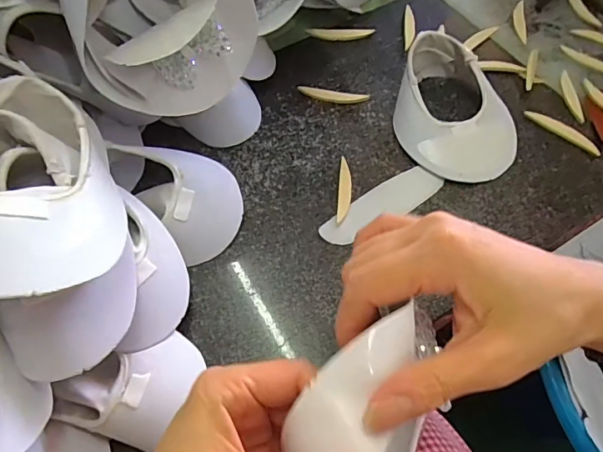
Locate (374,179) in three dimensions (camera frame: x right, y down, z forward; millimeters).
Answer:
(69, -44, 441)

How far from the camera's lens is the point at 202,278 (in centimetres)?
39.1

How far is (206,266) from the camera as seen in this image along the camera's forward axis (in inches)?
15.55

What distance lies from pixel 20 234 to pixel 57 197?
0.104 ft

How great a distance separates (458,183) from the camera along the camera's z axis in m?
0.438

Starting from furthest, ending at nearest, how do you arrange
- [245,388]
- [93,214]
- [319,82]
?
[319,82]
[93,214]
[245,388]

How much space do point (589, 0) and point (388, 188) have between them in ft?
1.258

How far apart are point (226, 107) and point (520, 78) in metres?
0.311

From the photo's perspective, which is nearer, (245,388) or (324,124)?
(245,388)

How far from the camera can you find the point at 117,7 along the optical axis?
0.344m

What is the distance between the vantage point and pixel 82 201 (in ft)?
0.890

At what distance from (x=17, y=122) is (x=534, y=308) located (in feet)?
0.944

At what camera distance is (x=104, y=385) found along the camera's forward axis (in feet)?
1.007

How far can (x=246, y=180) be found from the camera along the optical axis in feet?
1.443

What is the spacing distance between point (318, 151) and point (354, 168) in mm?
41

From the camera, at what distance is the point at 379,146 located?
18.14 inches

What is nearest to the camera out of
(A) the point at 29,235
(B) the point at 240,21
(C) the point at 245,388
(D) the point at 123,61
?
(C) the point at 245,388

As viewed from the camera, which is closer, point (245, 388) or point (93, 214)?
point (245, 388)

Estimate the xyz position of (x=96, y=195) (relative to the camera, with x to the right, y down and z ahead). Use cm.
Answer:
(-12.5, -1.9, 28.2)

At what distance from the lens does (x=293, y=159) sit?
0.453 m

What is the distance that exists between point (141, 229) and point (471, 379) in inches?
9.48

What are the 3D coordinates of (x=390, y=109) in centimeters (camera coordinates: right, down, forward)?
(9.2, -12.0, 48.2)

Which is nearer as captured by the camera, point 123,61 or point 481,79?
point 123,61
